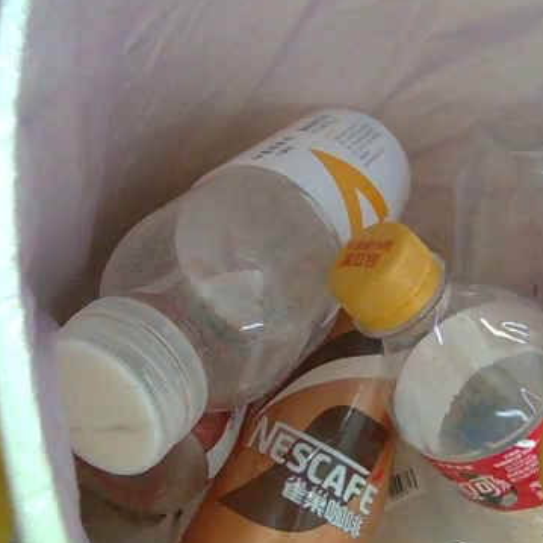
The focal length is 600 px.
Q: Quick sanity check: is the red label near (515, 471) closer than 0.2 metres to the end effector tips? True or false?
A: True.
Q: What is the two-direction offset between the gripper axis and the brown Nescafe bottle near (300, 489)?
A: Shift 0.7 centimetres to the right and 8.4 centimetres down.
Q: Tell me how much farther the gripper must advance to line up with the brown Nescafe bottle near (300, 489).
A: Something like 6.3 centimetres.
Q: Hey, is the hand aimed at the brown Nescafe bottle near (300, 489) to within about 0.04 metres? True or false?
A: False.
